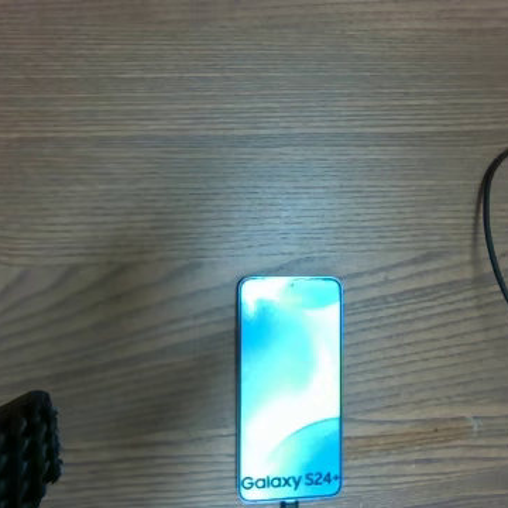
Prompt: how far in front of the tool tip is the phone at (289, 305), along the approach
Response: Still 20.9 cm.

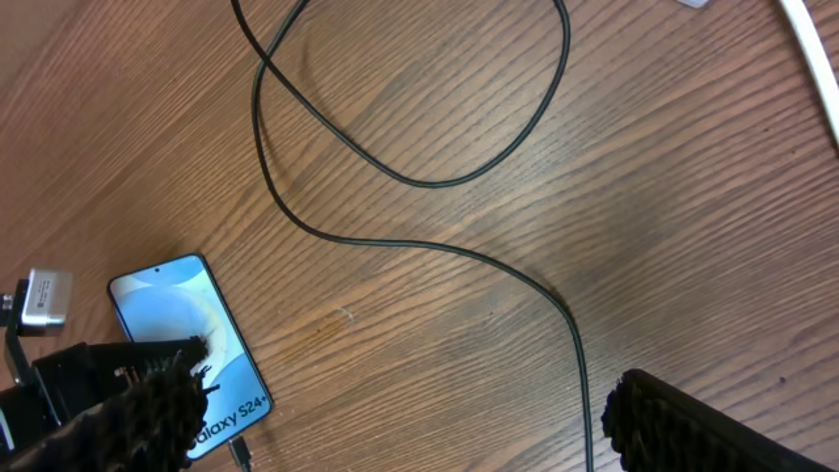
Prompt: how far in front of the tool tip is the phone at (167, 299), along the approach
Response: Still 23.2 cm.

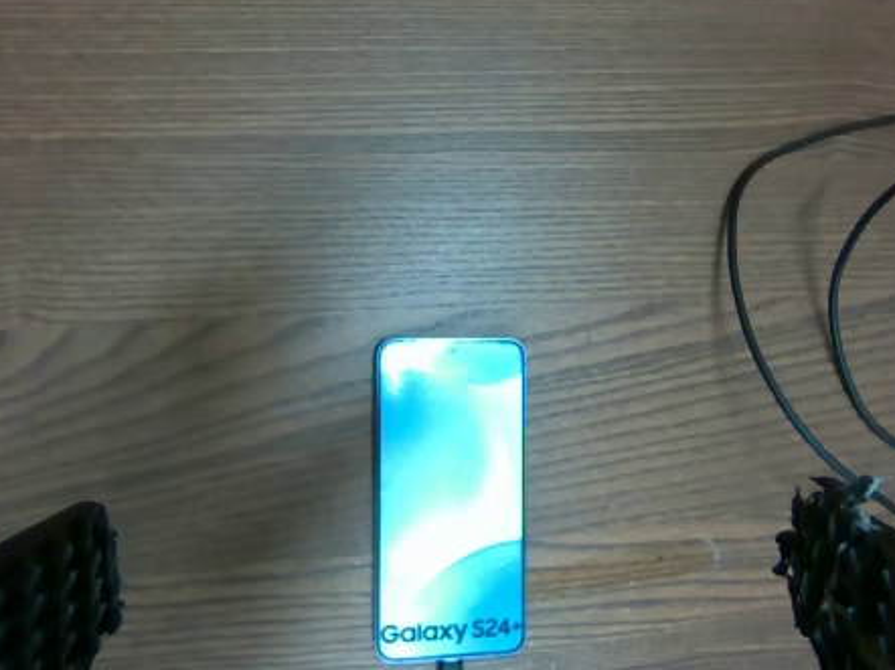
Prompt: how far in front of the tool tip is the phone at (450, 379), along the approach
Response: Still 20.9 cm.

